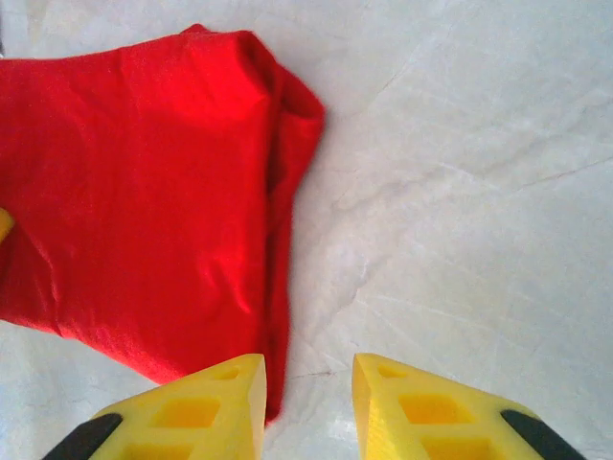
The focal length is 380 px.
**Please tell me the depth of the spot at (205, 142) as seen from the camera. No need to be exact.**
21 centimetres

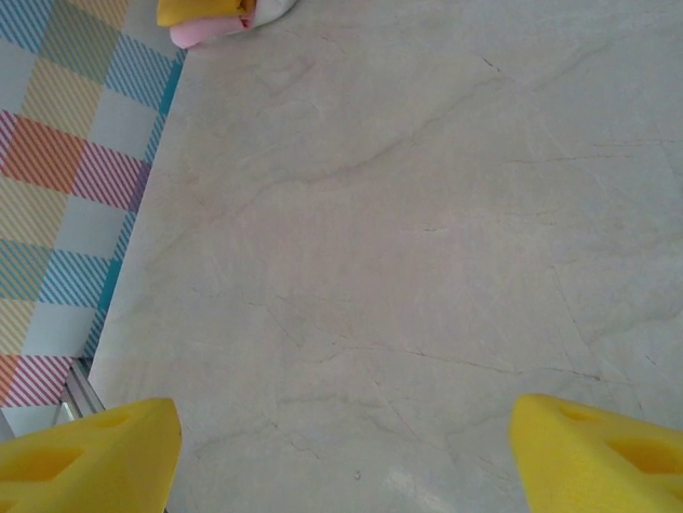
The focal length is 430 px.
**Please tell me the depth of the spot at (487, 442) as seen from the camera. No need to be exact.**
23 centimetres

